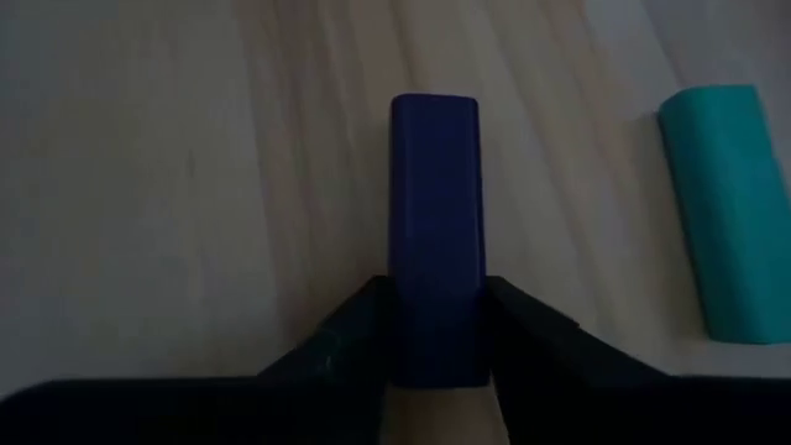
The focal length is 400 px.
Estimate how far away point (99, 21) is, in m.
0.102
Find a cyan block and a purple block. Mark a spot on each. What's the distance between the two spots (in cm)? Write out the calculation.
Cyan block: pixel (729, 209), depth ≈ 10.4 cm
Purple block: pixel (436, 247), depth ≈ 9.5 cm
Gap across the image ≈ 7.8 cm
Depth gap = 10.4 - 9.5 = 0.9 cm
Straight-line distance = √(gap across the image² + depth gap²) = √(7.8² + 0.9²) = 7.9 cm
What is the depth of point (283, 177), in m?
0.101
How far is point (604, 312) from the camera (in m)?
0.107
